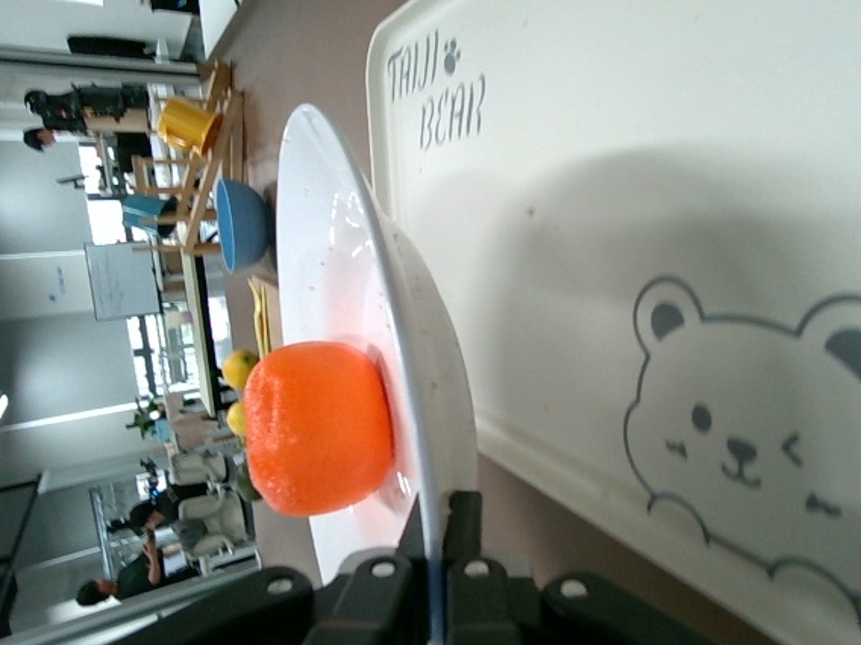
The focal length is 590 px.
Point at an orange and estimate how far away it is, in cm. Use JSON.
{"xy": [316, 424], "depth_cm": 21.5}
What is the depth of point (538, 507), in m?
0.321
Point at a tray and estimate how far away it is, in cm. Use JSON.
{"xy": [729, 220], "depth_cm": 19.7}
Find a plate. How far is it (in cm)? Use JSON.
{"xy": [337, 250], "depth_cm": 25.0}
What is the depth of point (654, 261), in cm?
22.8
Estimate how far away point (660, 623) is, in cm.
10.0
